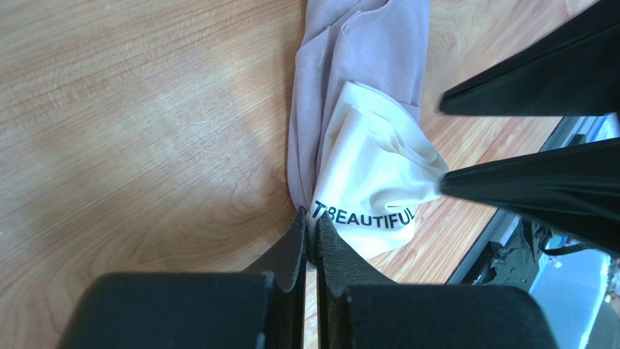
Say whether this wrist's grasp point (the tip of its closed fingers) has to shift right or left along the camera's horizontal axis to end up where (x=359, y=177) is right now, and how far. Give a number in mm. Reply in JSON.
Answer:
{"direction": "right", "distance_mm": 21}

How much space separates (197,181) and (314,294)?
0.07 meters

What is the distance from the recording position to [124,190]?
0.11 meters

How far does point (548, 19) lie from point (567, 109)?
25.5 centimetres

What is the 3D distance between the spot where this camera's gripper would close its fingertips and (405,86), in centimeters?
9.4

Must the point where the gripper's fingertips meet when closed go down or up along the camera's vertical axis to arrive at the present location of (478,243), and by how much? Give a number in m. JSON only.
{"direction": "down", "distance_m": 0.043}

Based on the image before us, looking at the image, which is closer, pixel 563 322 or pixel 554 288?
pixel 554 288

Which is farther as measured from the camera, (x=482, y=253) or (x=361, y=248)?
(x=482, y=253)

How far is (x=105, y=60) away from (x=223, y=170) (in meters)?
0.05

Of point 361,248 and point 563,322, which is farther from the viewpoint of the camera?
point 563,322

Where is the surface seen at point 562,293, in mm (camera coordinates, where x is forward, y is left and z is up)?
(487, -387, -181)

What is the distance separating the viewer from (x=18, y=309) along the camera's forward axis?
0.307ft

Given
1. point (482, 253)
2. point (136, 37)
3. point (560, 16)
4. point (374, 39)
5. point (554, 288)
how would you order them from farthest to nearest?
point (554, 288), point (560, 16), point (482, 253), point (374, 39), point (136, 37)

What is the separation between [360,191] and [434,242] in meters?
0.12

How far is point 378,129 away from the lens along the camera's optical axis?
0.15m

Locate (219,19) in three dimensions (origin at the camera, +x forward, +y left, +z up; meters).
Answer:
(0.118, 0.036, 0.060)

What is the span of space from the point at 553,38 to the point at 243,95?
0.12 meters

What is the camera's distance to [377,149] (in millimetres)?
146

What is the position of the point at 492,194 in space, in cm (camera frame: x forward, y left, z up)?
(12.3, -7.0, -0.6)

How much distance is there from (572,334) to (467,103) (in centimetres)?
68.1

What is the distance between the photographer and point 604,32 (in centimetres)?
10.8

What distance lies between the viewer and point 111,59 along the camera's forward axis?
99 mm

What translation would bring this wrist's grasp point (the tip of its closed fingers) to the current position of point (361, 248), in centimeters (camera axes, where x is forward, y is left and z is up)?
(0.2, -2.3, -1.5)

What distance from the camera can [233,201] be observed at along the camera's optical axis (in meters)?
0.13

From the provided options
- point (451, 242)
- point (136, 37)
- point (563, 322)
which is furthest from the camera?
point (563, 322)

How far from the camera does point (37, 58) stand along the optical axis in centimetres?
8.9

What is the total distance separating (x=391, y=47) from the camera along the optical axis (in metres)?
0.17
